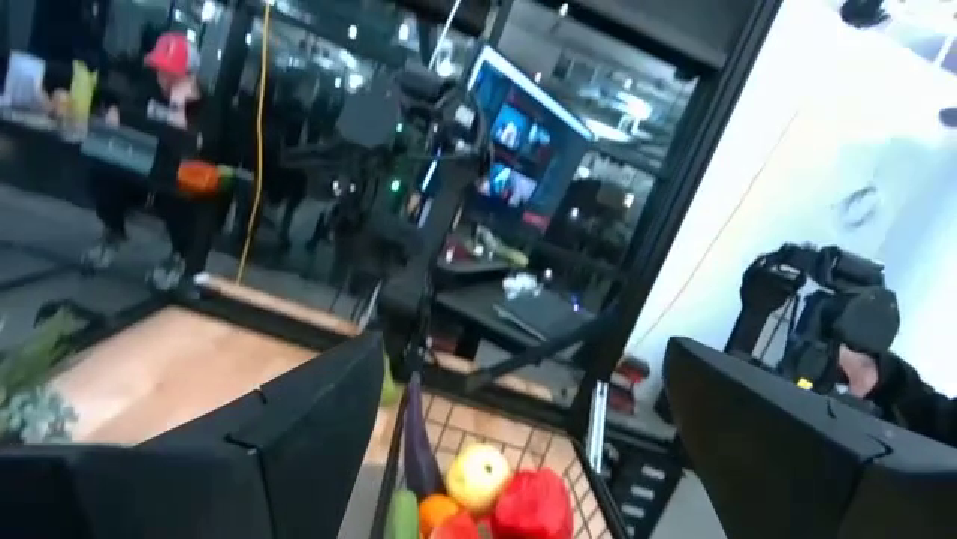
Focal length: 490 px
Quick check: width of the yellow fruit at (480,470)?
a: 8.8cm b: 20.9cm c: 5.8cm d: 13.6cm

c

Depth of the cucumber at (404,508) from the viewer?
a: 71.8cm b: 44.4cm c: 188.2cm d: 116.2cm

b

